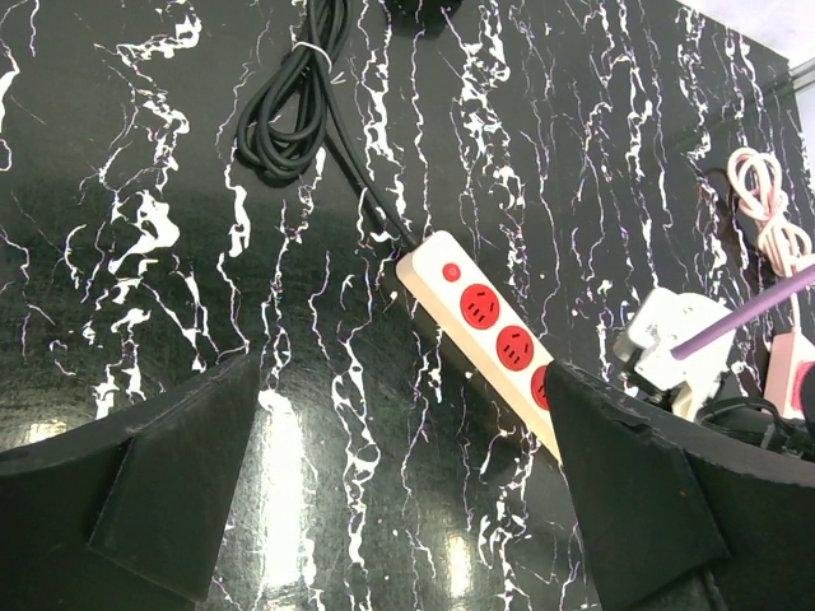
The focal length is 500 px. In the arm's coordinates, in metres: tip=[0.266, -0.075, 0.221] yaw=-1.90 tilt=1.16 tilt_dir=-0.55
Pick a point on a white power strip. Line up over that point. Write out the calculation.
White power strip: at (446, 280)
Going straight down, the gripper lands at: (267, 405)
Error right in the picture ≈ 0.122 m
Error up in the picture ≈ 0.097 m
Picture right, in the arm's axes = (cos(yaw), sin(yaw)) = (cos(-1.90), sin(-1.90)) = (-0.323, -0.946)
Picture up, in the arm's axes = (-sin(yaw), cos(yaw)) = (0.946, -0.323)
Move = error right * picture right + error up * picture up = 0.122 * (-0.323, -0.946) + 0.097 * (0.946, -0.323) = (0.052, -0.147) m
New position = tip + move = (0.266, -0.075) + (0.052, -0.147) = (0.318, -0.222) m
Length of the move = sqrt(0.052^2 + (-0.147)^2) = 0.156 m
Lined up before moving (within 0.02 m)? 0.156 >= 0.02, so no
